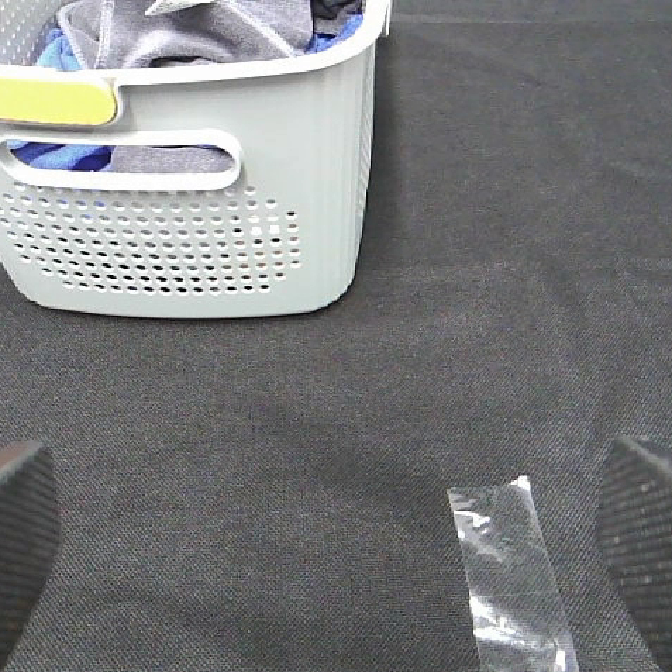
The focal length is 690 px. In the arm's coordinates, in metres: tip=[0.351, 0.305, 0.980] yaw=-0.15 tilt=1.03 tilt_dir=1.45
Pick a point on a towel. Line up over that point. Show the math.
Towel: pixel (185, 28)
Going straight down, the gripper lands: below the image
Offset right in the image ≈ -0.095 m
Offset up in the image ≈ 0.373 m
Image right, in the arm's axes = (cos(yaw), sin(yaw)) = (cos(-0.15), sin(-0.15)) = (0.989, -0.149)
Image up, in the arm's axes = (-sin(yaw), cos(yaw)) = (0.149, 0.989)
Move = offset right * image right + offset up * image up = -0.095 * (0.989, -0.149) + 0.373 * (0.149, 0.989) = (-0.038, 0.383) m
New position = tip + move = (0.351, 0.305) + (-0.038, 0.383) = (0.313, 0.688) m
Distance to move = sqrt((-0.038)^2 + 0.383^2) = 0.385 m
Lined up to begin with (within 0.02 m)? 0.385 >= 0.02, so no
